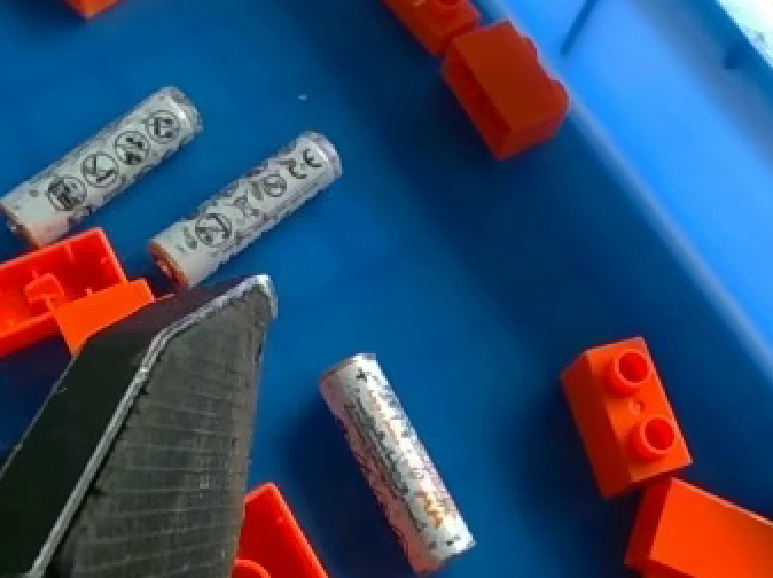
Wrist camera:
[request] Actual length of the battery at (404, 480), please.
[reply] I'd put the battery at (404, 480) at 1.7 inches.
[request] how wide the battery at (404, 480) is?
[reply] Around 0.5 inches, I'd say.
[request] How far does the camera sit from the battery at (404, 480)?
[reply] 7.0 inches, roughly.
